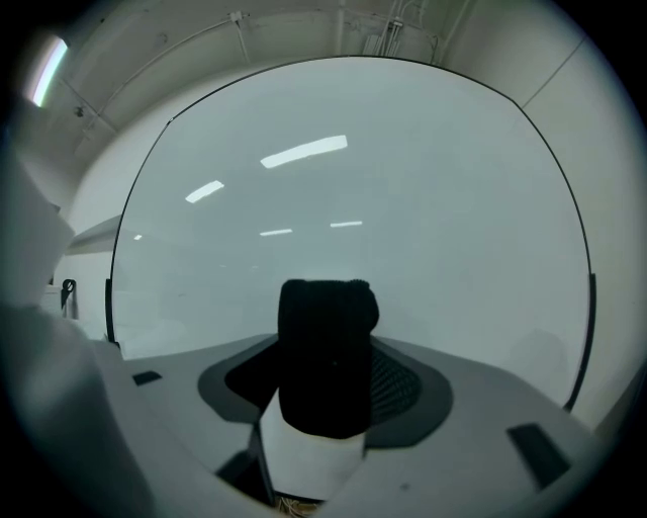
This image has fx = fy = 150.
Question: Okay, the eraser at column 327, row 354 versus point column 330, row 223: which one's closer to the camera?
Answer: the eraser at column 327, row 354

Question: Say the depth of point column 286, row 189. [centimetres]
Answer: roughly 13.3 centimetres

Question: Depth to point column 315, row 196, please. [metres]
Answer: roughly 0.127 metres

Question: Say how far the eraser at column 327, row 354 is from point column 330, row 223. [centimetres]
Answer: roughly 9.6 centimetres

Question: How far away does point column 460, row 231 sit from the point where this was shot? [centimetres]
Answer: roughly 10.5 centimetres

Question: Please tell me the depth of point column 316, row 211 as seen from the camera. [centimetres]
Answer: roughly 12.5 centimetres

